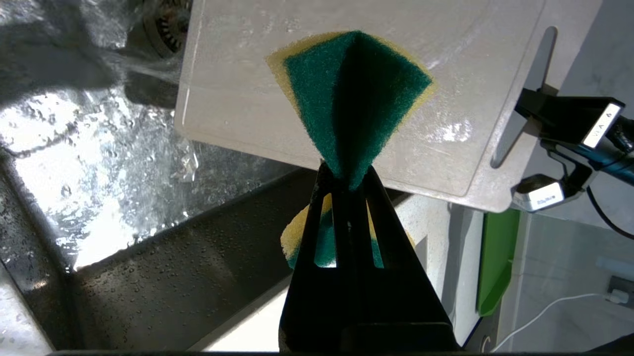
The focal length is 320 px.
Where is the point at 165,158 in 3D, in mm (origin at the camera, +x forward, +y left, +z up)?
(434, 206, 32)

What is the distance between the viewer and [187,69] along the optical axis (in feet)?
0.921

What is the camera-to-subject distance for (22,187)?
0.339 meters

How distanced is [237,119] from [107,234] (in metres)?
0.245

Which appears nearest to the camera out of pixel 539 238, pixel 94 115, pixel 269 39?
pixel 269 39

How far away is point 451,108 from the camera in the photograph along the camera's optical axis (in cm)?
32.0

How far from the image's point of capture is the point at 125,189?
0.406m

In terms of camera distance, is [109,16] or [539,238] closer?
[109,16]

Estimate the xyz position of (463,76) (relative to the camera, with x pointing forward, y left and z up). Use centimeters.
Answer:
(31.3, -14.2, 10.4)

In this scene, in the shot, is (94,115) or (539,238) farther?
(539,238)

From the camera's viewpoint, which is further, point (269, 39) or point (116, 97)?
point (116, 97)

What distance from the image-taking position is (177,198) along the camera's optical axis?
17.80 inches

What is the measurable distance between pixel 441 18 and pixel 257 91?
0.596 ft

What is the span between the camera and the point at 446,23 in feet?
0.973

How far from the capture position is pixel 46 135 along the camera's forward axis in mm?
348

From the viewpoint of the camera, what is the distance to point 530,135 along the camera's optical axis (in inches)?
13.46

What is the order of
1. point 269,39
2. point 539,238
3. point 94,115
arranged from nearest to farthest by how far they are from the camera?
point 269,39 < point 94,115 < point 539,238

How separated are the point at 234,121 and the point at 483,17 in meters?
0.252

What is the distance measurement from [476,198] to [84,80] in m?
0.461

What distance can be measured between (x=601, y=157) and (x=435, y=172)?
0.159m

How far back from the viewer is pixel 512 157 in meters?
0.347

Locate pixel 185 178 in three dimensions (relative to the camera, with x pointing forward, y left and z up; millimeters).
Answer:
(457, 188, 6)

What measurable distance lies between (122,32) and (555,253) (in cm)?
117.9
